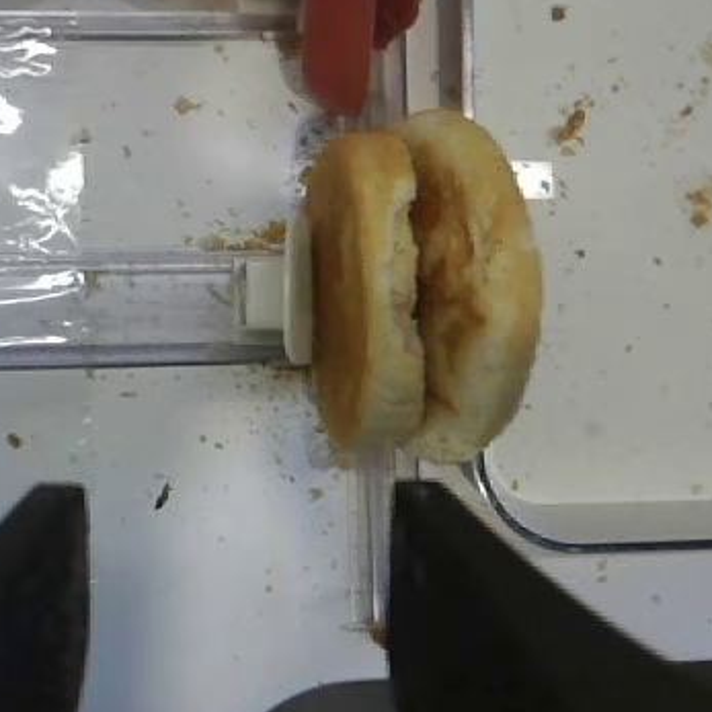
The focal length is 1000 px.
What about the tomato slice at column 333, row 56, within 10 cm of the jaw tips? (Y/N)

N.

